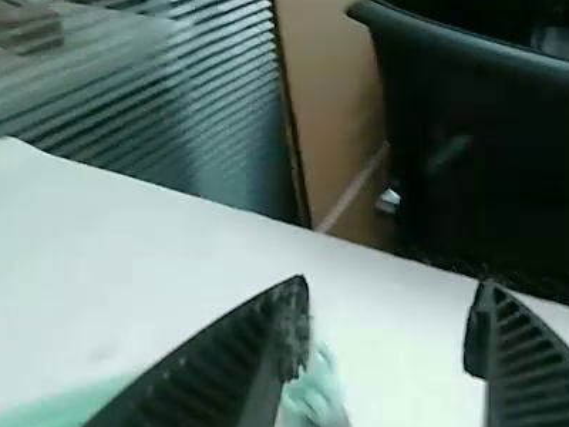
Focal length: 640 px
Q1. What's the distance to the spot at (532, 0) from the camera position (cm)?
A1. 111.6 cm

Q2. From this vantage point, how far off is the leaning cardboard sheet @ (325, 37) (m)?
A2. 1.204 m

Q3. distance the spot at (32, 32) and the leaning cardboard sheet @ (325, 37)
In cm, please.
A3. 55.9 cm

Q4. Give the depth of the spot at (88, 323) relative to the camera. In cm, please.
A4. 51.9 cm

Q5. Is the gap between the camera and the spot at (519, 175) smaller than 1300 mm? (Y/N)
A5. Y

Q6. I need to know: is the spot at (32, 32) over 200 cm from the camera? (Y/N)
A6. N

